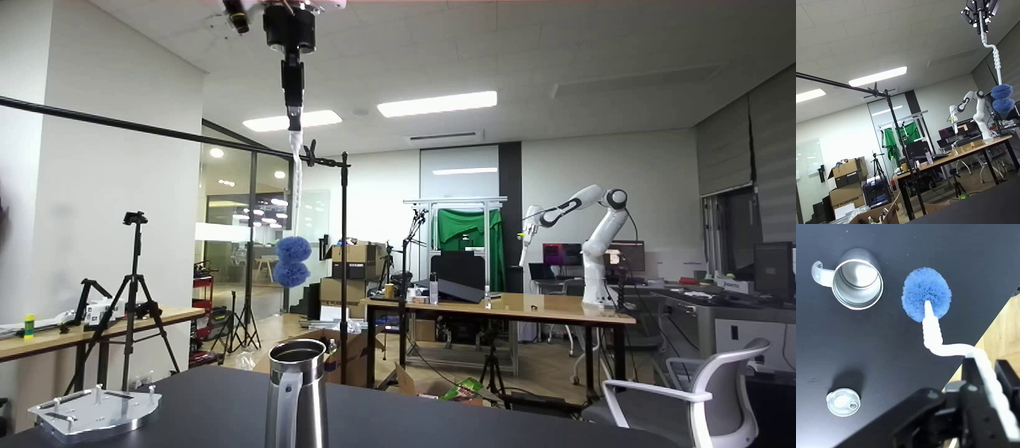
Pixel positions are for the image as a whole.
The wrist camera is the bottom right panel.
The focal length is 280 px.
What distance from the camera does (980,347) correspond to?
1763 mm

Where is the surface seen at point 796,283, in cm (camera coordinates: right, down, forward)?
(-25.7, -12.1, 68.5)

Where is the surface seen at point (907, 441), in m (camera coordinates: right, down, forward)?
(0.000, 0.038, 0.100)

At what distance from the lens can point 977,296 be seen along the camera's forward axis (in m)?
0.811

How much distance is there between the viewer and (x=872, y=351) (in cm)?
79.3

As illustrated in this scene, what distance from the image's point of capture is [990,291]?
2.678 feet

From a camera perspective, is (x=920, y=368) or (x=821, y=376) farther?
(x=920, y=368)

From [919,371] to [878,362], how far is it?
133 millimetres

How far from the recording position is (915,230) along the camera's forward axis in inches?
27.73

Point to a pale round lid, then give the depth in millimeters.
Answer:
[840, 402], 808 millimeters

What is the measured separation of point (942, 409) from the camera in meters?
0.116

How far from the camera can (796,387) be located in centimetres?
77.8

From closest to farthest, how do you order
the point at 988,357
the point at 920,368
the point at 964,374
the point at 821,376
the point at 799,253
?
the point at 964,374
the point at 799,253
the point at 821,376
the point at 920,368
the point at 988,357

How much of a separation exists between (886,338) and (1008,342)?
4.084 ft

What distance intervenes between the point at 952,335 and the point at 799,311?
420 millimetres

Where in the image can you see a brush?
(931, 332)

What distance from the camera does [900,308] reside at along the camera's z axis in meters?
0.769

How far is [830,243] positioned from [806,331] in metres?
0.222

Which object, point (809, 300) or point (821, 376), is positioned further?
point (821, 376)
